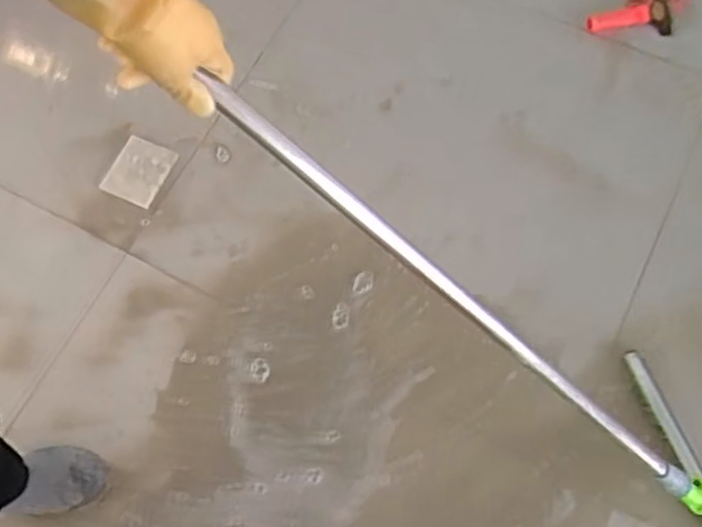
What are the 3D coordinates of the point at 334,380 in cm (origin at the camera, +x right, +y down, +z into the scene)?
(-2.7, 19.3, 120.5)

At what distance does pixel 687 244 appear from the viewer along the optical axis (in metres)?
1.336

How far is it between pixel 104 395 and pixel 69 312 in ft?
0.572

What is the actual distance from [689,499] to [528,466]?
22.8 cm

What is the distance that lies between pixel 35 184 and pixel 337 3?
0.802m

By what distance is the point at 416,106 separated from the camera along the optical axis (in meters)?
1.405

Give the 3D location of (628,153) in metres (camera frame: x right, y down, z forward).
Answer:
(0.583, -0.233, 1.539)

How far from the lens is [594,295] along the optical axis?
1.276 meters

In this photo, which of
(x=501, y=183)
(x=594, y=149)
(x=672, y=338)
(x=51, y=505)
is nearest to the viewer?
(x=51, y=505)

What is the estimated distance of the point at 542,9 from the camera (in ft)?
5.070

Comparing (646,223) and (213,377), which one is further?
(646,223)

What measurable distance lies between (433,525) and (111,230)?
76.0 cm

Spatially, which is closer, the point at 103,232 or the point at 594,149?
the point at 103,232

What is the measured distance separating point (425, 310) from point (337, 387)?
0.659 feet

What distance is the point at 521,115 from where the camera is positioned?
56.21 inches

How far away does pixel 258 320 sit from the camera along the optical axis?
1253 mm

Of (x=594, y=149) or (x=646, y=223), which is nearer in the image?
(x=646, y=223)

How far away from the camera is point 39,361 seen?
1.240 meters

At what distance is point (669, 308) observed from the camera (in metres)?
1.268

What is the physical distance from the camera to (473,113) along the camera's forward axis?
1.411 meters

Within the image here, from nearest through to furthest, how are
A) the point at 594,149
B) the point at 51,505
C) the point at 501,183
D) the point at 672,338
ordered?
the point at 51,505
the point at 672,338
the point at 501,183
the point at 594,149

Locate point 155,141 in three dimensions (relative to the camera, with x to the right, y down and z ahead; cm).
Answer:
(-38.0, -23.7, 138.5)

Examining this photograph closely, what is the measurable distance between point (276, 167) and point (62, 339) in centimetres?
49.4
